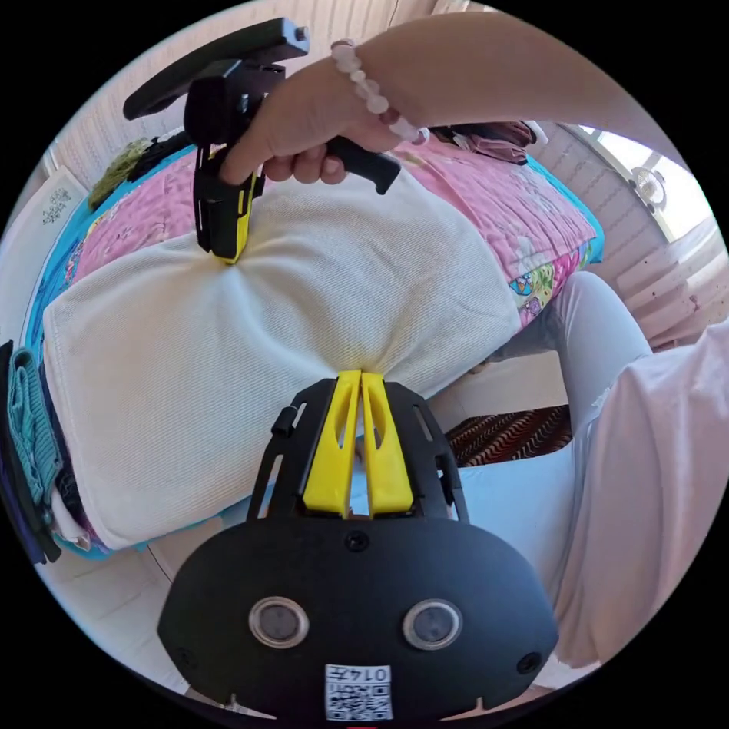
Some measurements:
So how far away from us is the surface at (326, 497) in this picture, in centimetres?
6.0 cm

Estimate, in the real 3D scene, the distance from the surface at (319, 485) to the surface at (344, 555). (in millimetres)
26 mm

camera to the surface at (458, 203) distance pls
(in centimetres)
27.5 cm

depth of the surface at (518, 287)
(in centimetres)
27.4 cm

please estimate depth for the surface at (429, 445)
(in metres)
0.077 m

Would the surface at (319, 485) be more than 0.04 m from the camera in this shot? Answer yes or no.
Yes

